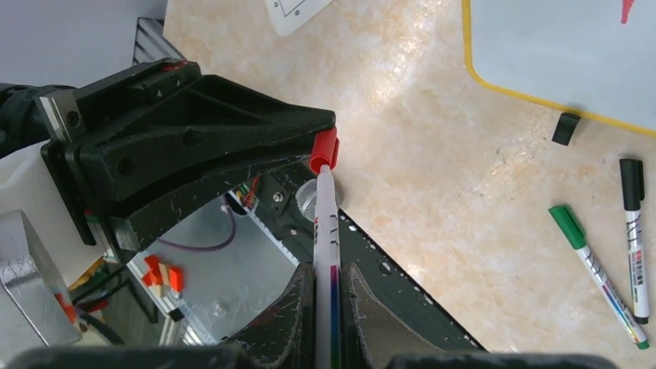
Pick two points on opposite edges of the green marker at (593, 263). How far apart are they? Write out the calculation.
Real size ≈ 14.1 cm
Endpoints: (557, 206), (647, 347)
Size in the image = √((647 - 557)² + (347 - 206)²) = 167 px
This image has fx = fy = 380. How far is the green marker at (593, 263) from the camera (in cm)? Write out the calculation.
Distance from the camera = focal length · real size / size in the image = 380 · 14.1 / 167 = 32.1 cm
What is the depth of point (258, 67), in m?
0.501
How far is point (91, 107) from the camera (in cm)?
16.2
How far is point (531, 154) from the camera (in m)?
0.338
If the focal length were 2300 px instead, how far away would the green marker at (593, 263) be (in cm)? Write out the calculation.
Distance from the camera = focal length · real size / size in the image = 2300 · 14.1 / 167 = 194.2 cm
